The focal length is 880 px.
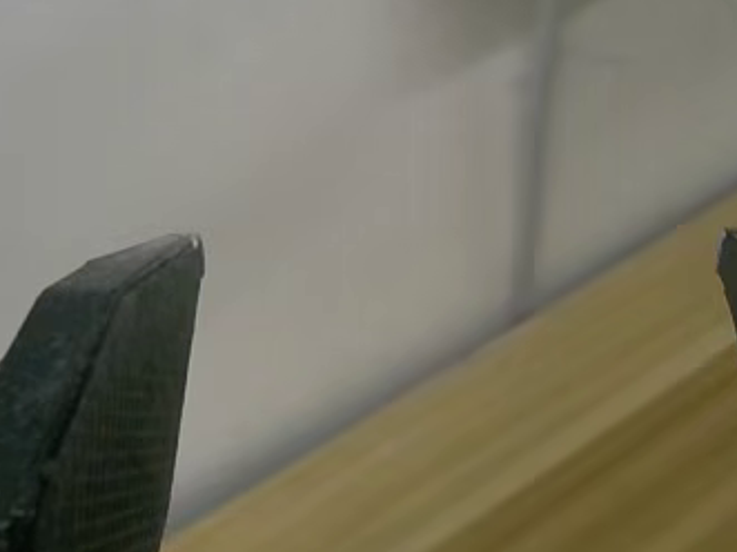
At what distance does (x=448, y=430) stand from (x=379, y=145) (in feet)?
0.418

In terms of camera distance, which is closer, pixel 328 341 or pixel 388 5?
pixel 388 5

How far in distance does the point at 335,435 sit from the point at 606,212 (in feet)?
0.421

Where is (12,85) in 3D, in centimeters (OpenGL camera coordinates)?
(-7.3, 3.9, -17.9)

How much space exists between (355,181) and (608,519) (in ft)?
0.474

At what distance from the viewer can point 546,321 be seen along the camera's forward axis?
0.348 meters

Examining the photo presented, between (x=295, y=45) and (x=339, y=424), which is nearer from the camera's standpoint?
(x=295, y=45)

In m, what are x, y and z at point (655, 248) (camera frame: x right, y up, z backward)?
(0.117, 0.012, -0.359)

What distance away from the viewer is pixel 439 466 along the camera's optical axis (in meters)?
0.321

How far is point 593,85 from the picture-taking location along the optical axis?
0.275m

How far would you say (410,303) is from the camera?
0.974 ft

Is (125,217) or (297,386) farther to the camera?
(297,386)

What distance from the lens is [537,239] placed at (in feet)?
1.029

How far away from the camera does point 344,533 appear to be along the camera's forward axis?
0.313 meters

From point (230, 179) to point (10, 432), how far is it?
160 millimetres

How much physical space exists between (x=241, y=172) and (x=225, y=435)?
0.102 metres

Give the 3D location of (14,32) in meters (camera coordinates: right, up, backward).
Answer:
(-0.071, 0.049, -0.172)

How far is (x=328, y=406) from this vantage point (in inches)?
12.17

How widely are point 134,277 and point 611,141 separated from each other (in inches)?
9.60

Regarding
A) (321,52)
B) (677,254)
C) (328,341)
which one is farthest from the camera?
(677,254)

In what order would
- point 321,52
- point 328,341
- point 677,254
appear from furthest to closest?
point 677,254
point 328,341
point 321,52

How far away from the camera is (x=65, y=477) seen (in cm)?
6.7

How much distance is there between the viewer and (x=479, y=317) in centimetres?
32.7
